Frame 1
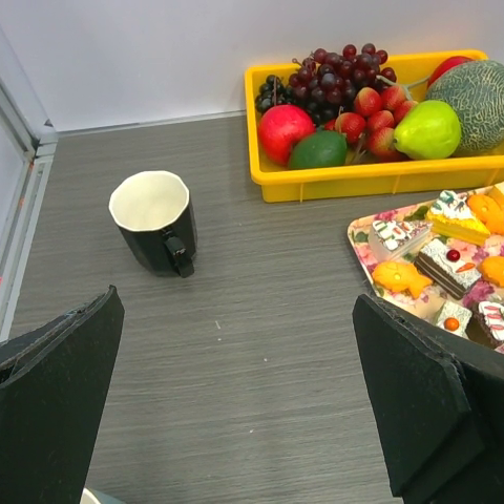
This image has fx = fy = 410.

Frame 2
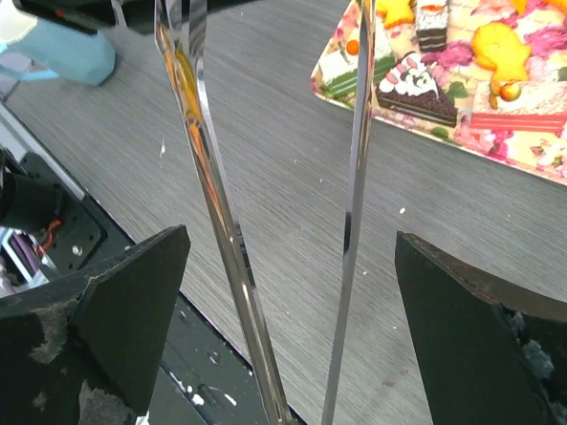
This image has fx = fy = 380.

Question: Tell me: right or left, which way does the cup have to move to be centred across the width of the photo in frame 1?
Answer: Right

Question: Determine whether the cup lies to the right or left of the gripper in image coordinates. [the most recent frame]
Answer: Left

